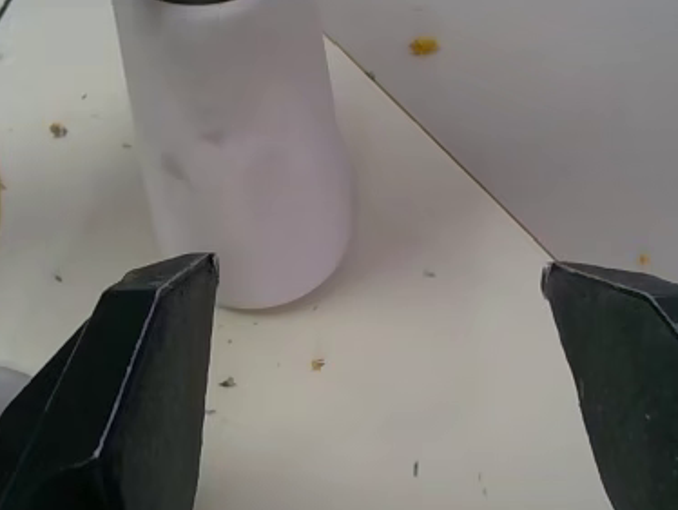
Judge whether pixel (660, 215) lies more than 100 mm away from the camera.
Yes.
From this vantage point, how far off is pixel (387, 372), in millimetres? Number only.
287
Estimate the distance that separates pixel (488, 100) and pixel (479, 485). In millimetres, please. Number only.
198
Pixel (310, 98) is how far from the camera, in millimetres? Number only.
231
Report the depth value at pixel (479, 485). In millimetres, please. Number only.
263
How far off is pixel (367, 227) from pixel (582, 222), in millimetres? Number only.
99
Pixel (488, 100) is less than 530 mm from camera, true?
Yes.
